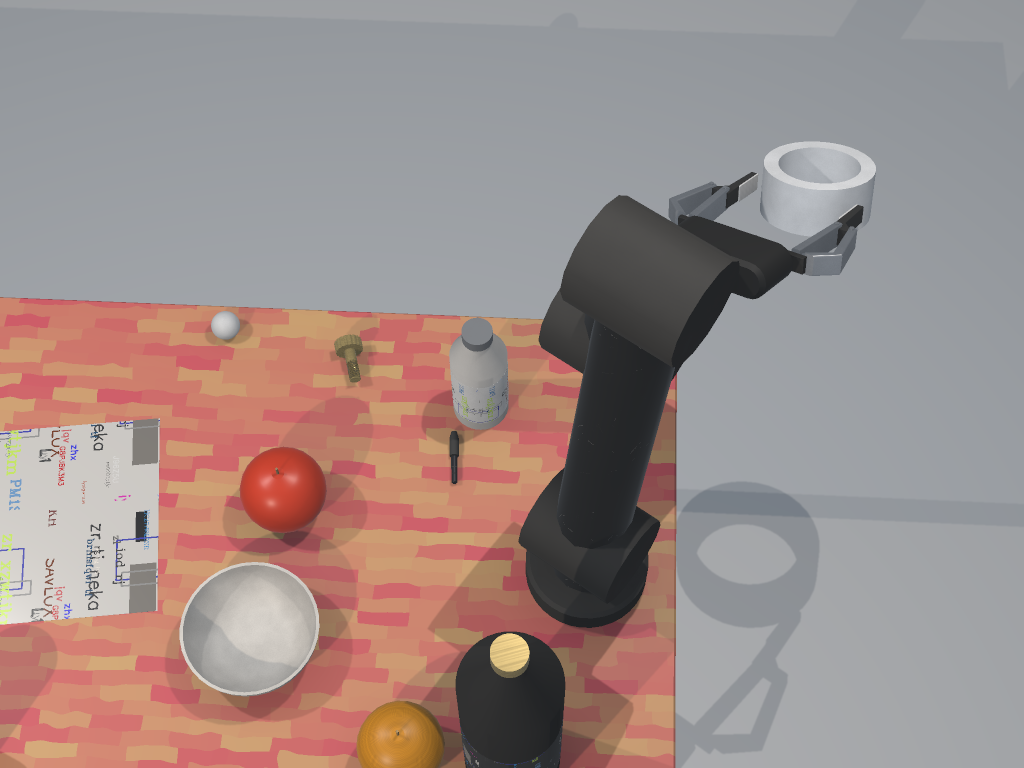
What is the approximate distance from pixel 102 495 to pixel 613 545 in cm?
53.5

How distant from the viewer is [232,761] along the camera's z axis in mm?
1491

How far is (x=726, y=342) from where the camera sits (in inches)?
94.02

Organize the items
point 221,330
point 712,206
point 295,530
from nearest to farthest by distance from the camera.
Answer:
1. point 712,206
2. point 295,530
3. point 221,330

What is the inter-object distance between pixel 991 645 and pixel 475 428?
91.2 centimetres

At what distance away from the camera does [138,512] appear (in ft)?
5.277

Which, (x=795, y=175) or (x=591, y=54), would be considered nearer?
(x=795, y=175)

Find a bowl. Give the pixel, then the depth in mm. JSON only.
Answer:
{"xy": [249, 629], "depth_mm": 1546}

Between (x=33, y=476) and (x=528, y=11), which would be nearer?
(x=33, y=476)

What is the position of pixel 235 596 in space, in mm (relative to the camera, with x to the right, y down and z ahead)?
(-267, 205, 1554)

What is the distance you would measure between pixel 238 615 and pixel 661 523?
0.424m

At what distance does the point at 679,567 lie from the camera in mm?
2222

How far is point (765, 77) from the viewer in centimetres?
261.9

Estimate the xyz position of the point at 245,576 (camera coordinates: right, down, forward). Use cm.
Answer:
(-25.7, 18.6, 155.0)

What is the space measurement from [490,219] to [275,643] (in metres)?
1.096

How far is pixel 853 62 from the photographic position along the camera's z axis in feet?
8.634

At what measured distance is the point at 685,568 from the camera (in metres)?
2.221

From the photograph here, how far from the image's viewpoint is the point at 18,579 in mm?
1576

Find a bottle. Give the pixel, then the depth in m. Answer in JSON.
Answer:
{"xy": [511, 703], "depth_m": 1.242}
